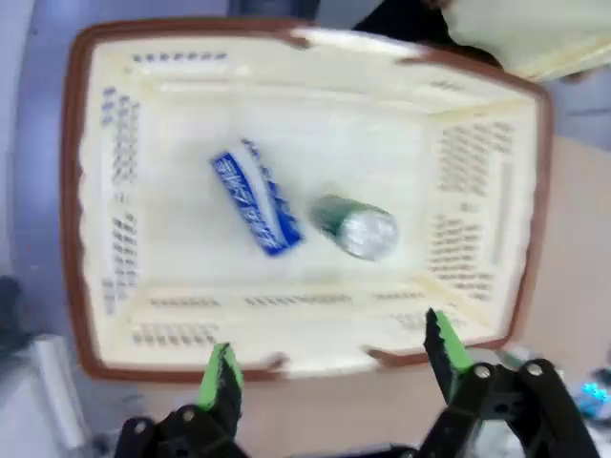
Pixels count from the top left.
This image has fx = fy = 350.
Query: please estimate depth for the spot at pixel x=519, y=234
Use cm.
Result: 28.1 centimetres
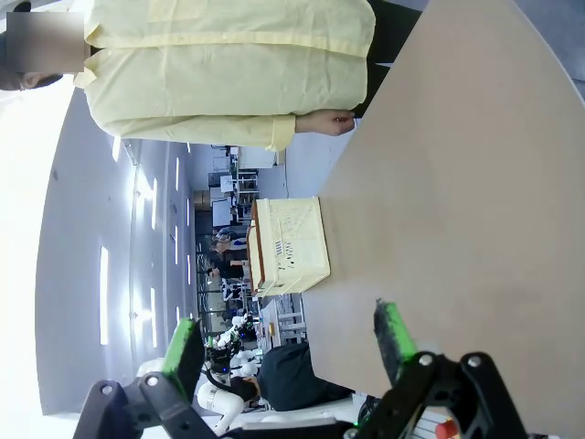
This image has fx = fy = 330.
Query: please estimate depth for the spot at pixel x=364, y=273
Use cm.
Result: 73.4 centimetres
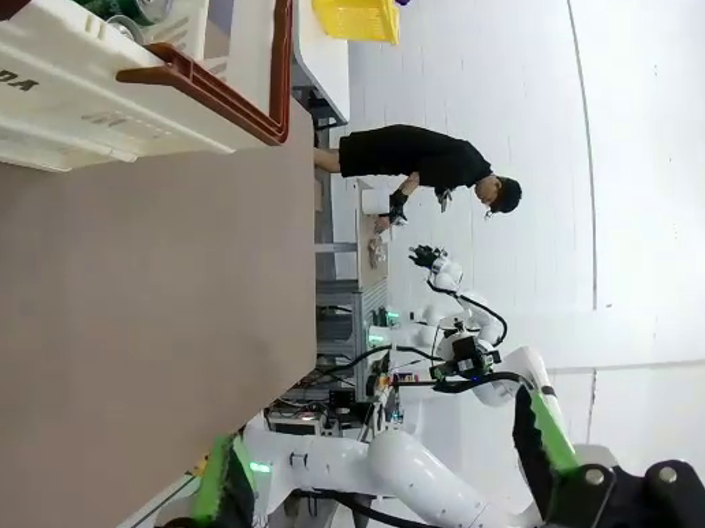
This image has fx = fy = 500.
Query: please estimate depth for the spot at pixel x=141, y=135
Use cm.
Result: 27.0 centimetres
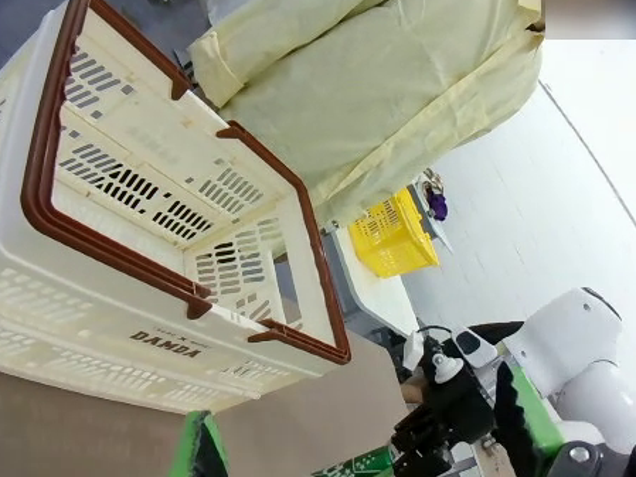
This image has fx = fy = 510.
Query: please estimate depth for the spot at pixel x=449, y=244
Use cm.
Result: 469.5 centimetres
